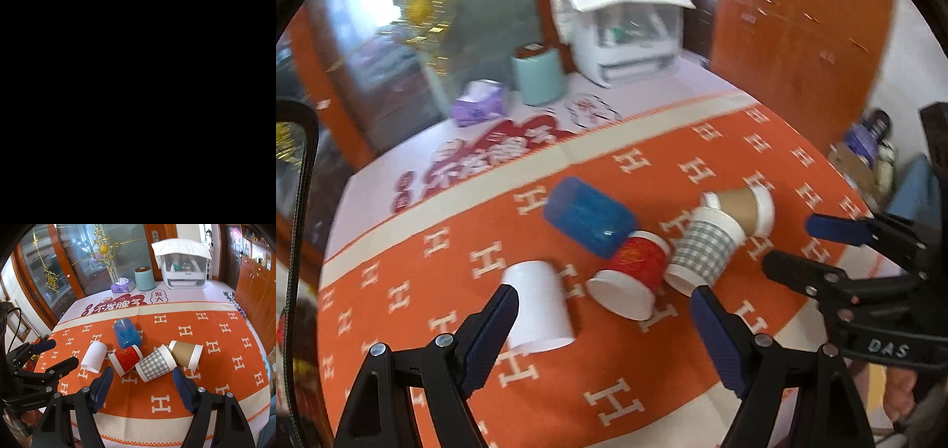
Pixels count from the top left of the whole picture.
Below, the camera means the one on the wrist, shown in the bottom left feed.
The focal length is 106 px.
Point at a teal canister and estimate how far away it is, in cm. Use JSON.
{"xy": [144, 278], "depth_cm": 52.9}
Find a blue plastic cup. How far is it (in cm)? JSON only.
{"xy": [127, 334], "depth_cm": 32.2}
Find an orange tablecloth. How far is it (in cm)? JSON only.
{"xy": [216, 379], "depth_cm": 23.5}
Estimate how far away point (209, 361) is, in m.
0.27
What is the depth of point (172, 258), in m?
0.41
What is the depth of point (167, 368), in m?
0.24
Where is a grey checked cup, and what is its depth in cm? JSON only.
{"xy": [156, 365], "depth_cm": 23.8}
